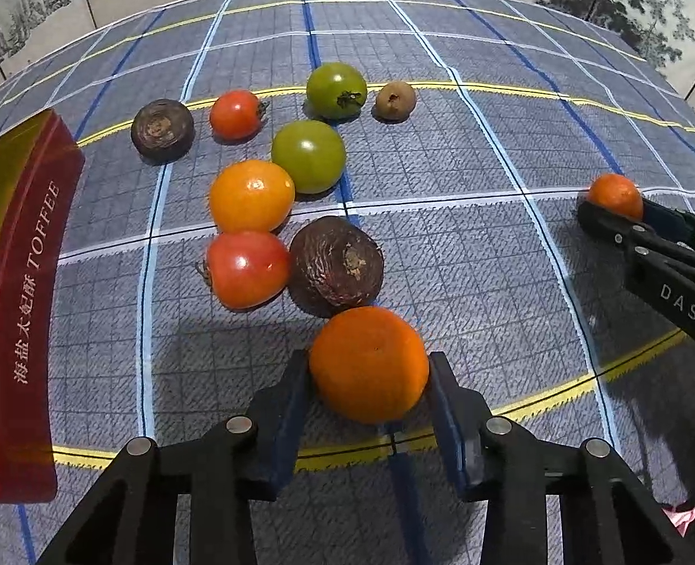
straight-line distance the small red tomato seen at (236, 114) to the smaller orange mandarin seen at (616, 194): 222 mm.
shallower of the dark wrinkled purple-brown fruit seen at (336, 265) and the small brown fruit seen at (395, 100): The dark wrinkled purple-brown fruit.
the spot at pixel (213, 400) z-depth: 126 mm.
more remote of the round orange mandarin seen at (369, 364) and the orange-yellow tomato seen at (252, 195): The orange-yellow tomato.
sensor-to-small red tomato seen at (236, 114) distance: 169 mm.
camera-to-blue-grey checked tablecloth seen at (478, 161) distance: 185 mm.
